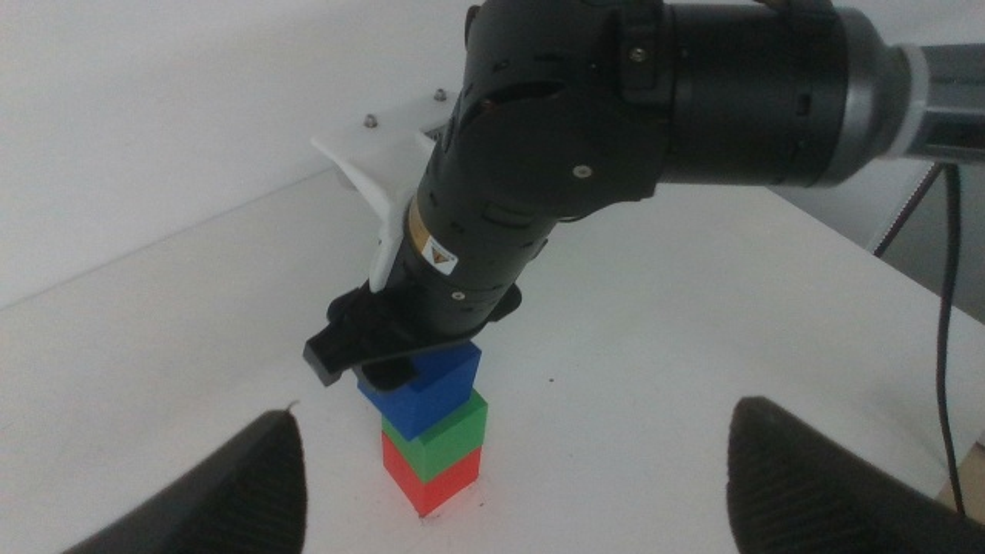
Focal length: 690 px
How far ahead of your fingertips is the blue cube at (419, 405), counting only the way the gripper faces in cm?
24.1 centimeters
Lateral shift needed to align the end effector with the blue cube at (419, 405) in cm?
left: 4.6 centimeters
